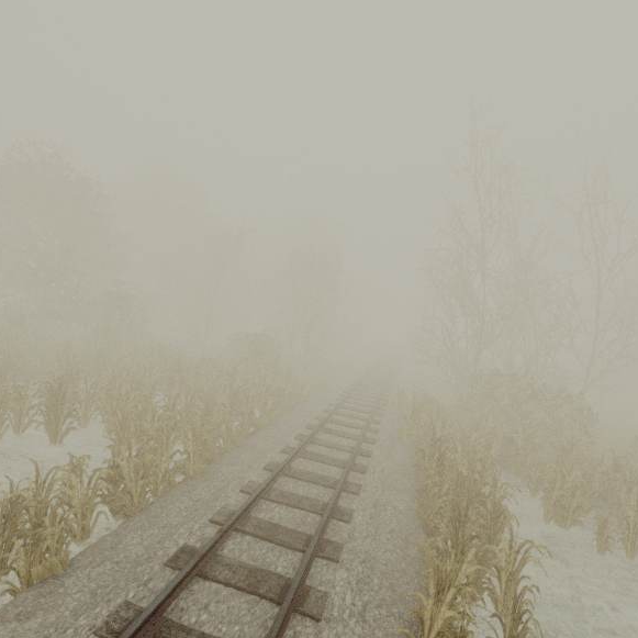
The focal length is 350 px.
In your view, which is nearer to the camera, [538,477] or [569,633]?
[569,633]

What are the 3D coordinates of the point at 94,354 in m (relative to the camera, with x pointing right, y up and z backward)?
(-11.31, -1.82, -18.05)

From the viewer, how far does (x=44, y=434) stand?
11.1m

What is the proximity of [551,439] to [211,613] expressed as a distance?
53.8 ft

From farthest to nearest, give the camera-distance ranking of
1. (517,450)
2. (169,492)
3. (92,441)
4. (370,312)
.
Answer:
(370,312) > (517,450) > (92,441) > (169,492)

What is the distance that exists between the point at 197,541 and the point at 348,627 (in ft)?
9.20

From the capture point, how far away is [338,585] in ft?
17.9

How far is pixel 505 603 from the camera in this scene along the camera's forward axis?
19.8 feet

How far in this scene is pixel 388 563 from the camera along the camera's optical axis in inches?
249

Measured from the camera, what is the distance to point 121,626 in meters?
4.29

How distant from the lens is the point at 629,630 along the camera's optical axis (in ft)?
21.0

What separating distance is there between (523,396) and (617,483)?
334 inches

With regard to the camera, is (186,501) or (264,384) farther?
(264,384)

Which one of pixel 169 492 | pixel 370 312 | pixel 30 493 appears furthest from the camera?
pixel 370 312

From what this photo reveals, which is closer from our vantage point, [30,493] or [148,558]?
[148,558]

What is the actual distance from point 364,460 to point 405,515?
8.17 ft

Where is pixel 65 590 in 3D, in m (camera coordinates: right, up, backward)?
(-3.53, -3.79, -4.93)

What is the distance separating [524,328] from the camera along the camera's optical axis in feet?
77.7

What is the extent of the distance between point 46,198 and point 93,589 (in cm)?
2394

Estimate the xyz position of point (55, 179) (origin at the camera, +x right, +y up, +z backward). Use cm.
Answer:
(-1522, 803, -2084)

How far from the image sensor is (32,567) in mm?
5346
